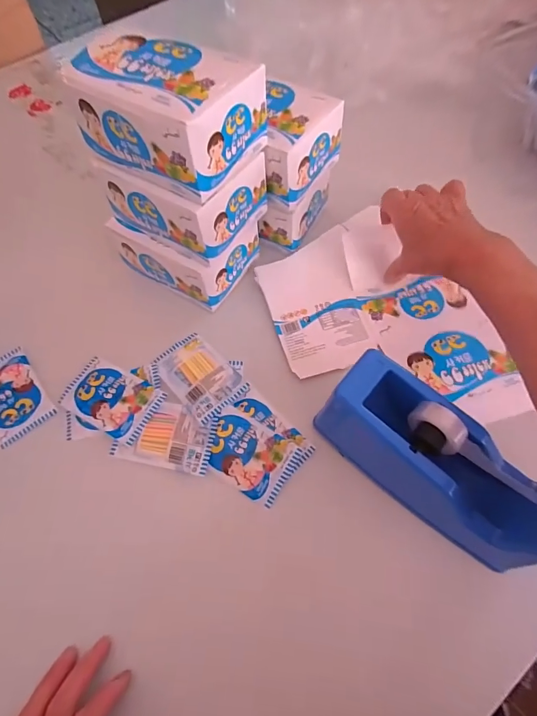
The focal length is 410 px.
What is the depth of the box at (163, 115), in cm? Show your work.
Opposite edges: (61, 77), (266, 77)
Physical size ≈ 17.8 cm
Size in the image = 266 − 61 = 205 px
Depth = focal length × physical size ÷ size in the image = 410 × 17.8 ÷ 205 = 35.6 cm
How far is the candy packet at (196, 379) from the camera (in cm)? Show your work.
Opposite edges: (172, 345), (227, 406)
Physical size ≈ 8.8 cm
Size in the image = √((227 − 172)² + (406 − 345)²) = 82 px
Depth = focal length × physical size ÷ size in the image = 410 × 8.8 ÷ 82 = 44.0 cm
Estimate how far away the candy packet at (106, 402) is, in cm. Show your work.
Opposite edges: (139, 367), (92, 431)
Physical size ≈ 8.3 cm
Size in the image = √((139 − 92)² + (431 − 367)²) = 79 px
Depth = focal length × physical size ÷ size in the image = 410 × 8.3 ÷ 79 = 43.1 cm
